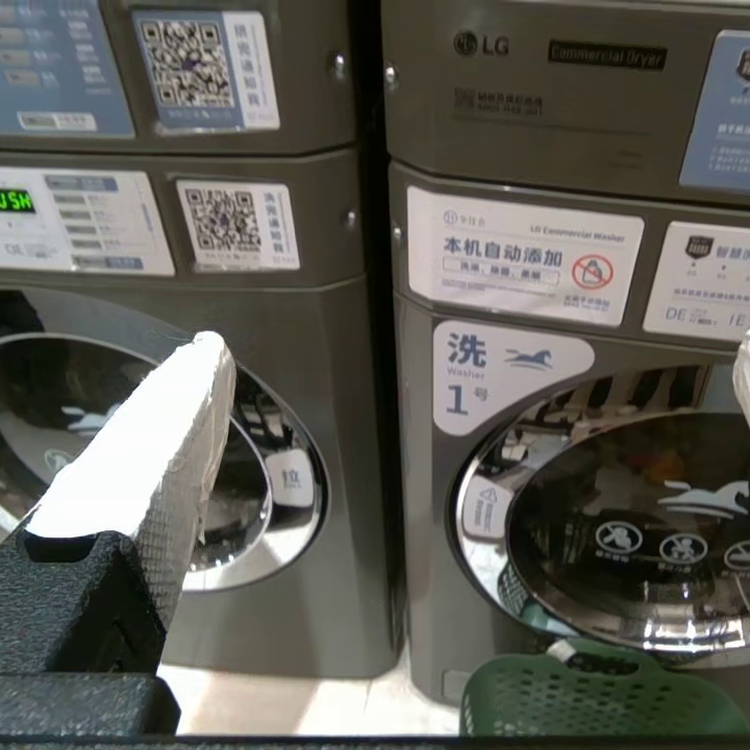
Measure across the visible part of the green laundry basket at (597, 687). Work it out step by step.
Physical size ~ 34.1 cm
Endpoints: (466, 687), (718, 687)
Size in the image = 718 - 466 = 252 px
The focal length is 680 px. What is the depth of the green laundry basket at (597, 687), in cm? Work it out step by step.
Distance = focal length * physical size / size in the image = 680 * 34.1 / 252 = 92.0 cm
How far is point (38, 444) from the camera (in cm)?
87.6
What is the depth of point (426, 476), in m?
0.798
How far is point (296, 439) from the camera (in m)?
0.806
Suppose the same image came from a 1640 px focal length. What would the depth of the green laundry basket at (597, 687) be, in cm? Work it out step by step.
Distance = focal length * physical size / size in the image = 1640 * 34.1 / 252 = 221.9 cm
